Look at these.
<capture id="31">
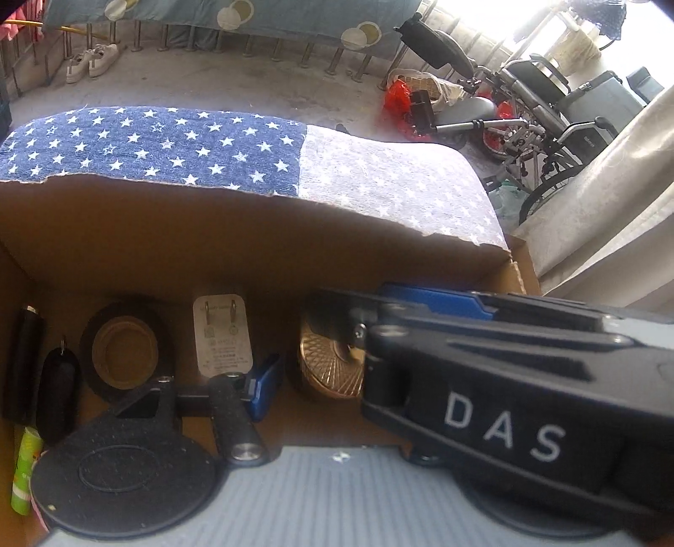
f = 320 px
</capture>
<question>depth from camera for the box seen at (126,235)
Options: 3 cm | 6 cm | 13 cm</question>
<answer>13 cm</answer>
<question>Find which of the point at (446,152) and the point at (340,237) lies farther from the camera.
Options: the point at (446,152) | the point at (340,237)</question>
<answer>the point at (446,152)</answer>
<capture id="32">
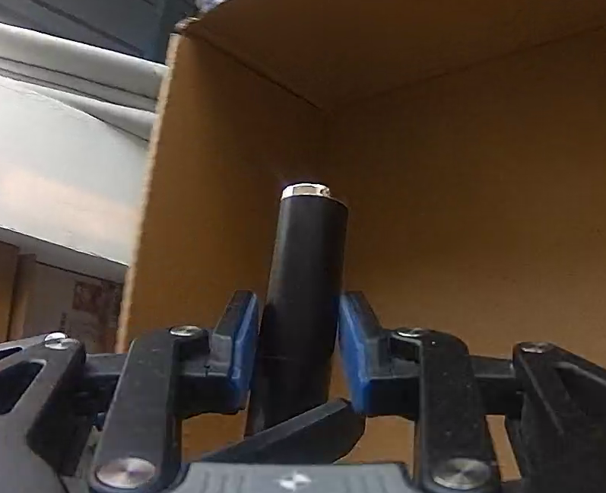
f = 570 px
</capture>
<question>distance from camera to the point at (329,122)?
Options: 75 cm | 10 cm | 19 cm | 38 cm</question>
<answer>38 cm</answer>
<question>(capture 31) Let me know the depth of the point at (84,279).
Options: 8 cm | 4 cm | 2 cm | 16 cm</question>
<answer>16 cm</answer>
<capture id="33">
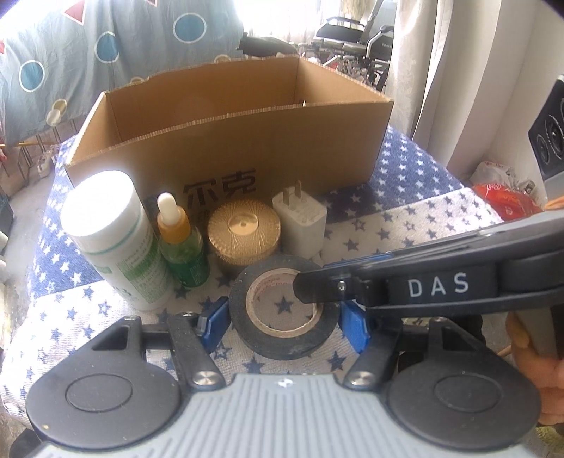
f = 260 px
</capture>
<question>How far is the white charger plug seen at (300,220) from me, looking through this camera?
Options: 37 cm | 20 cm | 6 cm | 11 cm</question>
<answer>20 cm</answer>
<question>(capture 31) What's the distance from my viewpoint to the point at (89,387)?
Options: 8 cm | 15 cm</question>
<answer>15 cm</answer>
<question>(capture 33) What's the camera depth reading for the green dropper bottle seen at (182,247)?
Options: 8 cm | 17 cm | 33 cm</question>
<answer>17 cm</answer>
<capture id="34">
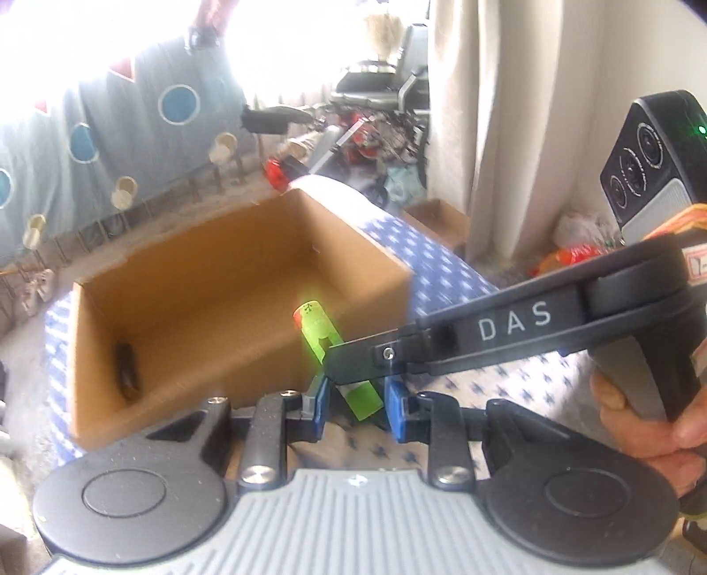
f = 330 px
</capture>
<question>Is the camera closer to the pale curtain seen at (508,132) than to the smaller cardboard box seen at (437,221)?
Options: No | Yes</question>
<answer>Yes</answer>
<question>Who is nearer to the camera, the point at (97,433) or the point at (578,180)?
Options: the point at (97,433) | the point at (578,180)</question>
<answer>the point at (97,433)</answer>
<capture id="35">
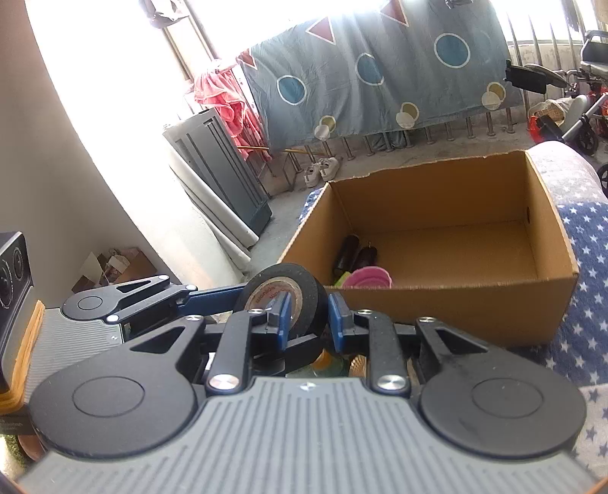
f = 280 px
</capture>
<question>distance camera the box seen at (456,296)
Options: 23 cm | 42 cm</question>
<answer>23 cm</answer>
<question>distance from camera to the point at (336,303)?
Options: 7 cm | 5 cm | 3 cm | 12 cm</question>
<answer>12 cm</answer>
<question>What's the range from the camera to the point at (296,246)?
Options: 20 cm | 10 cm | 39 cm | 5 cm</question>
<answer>39 cm</answer>
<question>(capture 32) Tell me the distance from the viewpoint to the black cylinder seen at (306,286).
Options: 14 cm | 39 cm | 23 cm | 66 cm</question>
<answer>14 cm</answer>
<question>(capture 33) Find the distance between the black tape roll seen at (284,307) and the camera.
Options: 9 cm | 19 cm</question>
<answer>19 cm</answer>
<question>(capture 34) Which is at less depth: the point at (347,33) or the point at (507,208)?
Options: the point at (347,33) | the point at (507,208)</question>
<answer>the point at (507,208)</answer>
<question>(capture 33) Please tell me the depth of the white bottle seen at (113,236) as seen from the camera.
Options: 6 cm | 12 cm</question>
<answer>12 cm</answer>
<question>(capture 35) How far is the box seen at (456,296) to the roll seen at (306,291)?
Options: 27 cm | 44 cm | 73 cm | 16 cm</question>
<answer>16 cm</answer>
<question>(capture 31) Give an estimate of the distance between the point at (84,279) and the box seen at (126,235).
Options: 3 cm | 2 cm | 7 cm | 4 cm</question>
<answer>7 cm</answer>
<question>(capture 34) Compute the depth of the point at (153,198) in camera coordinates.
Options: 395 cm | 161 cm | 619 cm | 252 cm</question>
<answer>161 cm</answer>
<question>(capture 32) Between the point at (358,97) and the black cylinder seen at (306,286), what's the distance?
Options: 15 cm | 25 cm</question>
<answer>25 cm</answer>
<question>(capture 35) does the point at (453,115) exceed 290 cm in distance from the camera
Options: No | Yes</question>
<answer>No</answer>
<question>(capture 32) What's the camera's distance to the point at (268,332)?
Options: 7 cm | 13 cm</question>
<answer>13 cm</answer>
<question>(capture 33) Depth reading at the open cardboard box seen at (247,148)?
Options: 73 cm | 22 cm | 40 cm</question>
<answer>22 cm</answer>
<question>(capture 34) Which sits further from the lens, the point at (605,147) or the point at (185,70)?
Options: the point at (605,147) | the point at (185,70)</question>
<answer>the point at (185,70)</answer>
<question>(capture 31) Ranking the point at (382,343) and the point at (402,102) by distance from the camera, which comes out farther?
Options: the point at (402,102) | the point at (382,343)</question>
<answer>the point at (402,102)</answer>
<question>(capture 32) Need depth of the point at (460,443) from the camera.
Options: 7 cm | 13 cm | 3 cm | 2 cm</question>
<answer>7 cm</answer>
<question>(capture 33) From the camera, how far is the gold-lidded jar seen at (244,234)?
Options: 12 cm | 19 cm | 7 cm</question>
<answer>19 cm</answer>
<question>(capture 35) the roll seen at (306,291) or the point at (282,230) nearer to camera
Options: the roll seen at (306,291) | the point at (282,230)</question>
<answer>the roll seen at (306,291)</answer>
